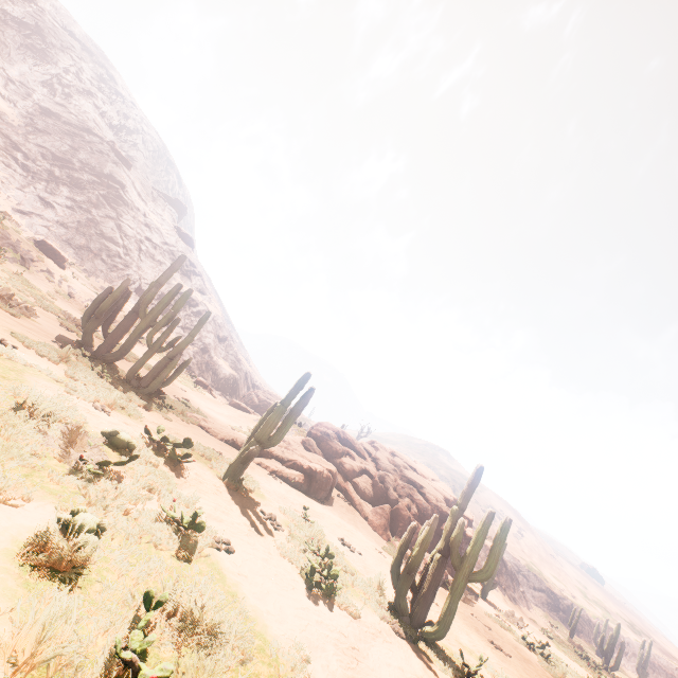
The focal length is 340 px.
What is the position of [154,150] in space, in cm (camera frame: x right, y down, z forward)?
(-3950, -4018, 7244)

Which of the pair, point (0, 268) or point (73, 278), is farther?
point (73, 278)

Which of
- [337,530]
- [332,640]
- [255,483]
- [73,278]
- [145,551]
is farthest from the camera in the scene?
[73,278]

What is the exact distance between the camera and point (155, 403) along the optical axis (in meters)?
12.3

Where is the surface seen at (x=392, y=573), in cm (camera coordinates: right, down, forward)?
(121, 530, 766)

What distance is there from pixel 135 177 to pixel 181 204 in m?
9.15

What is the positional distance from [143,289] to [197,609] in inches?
1772

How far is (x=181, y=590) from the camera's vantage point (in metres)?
3.58

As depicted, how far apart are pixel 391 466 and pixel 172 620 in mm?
19738

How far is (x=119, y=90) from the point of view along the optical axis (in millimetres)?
68000

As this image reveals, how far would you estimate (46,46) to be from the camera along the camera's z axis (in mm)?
55031

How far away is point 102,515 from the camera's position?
4.09 m

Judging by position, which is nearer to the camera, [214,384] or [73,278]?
[73,278]

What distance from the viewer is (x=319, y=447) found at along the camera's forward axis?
70.3 feet

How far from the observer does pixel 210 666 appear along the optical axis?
2.88m

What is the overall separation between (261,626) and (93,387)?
23.8 feet

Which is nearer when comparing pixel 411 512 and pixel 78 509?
pixel 78 509

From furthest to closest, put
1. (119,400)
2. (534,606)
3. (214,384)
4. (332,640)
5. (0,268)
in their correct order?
(534,606)
(214,384)
(0,268)
(119,400)
(332,640)

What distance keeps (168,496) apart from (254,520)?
8.96ft

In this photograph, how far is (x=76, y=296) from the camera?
23.8m

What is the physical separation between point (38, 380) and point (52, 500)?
13.3ft

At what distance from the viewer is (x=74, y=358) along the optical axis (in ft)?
36.1

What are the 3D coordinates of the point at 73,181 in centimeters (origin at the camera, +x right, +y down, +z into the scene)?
(-3205, -1900, 4094)
